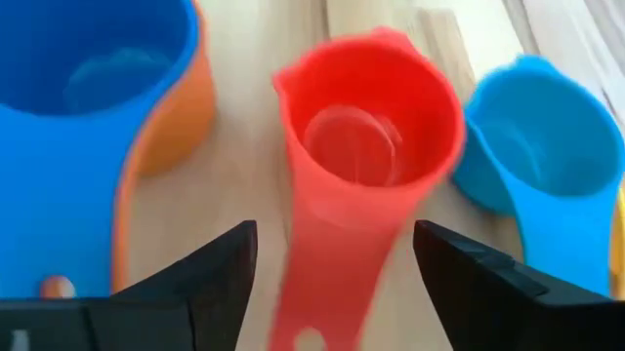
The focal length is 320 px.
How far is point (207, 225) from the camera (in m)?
0.148
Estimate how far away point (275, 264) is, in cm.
14.5
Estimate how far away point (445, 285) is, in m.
0.087
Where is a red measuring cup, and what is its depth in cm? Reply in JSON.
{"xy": [366, 146], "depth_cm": 16.5}
